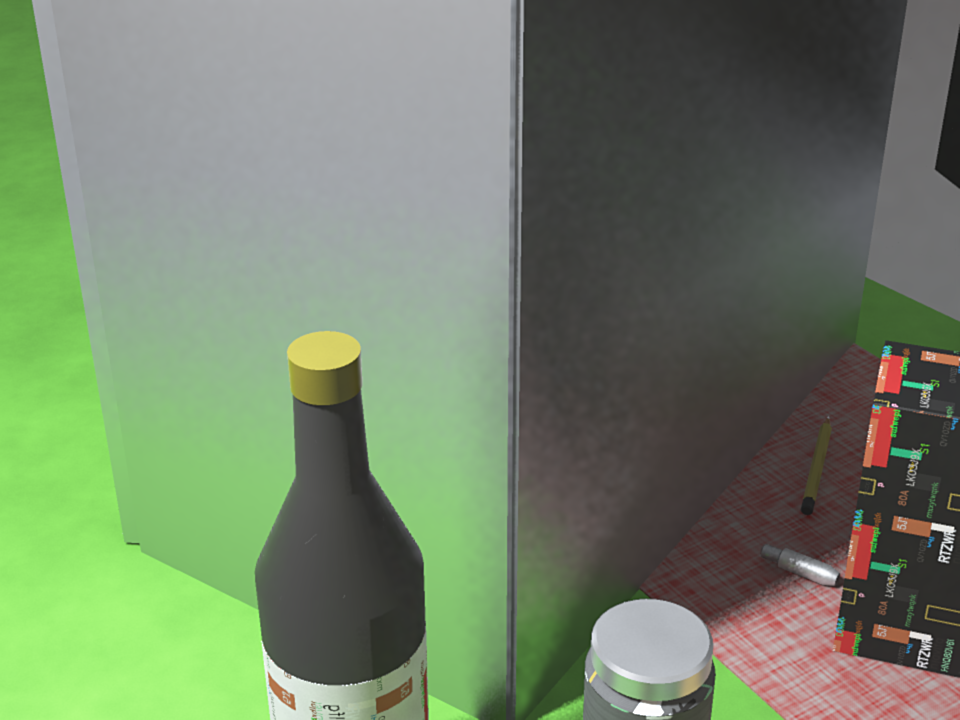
i need the depth for the pencil @ (816, 468)
(in centimeters) 102.7
i need the depth for the jar @ (649, 664)
(in centimeters) 68.9
i need the depth for the bottle @ (339, 562)
(in centimeters) 63.4
i need the depth for the plug @ (801, 565)
(in centimeters) 93.6
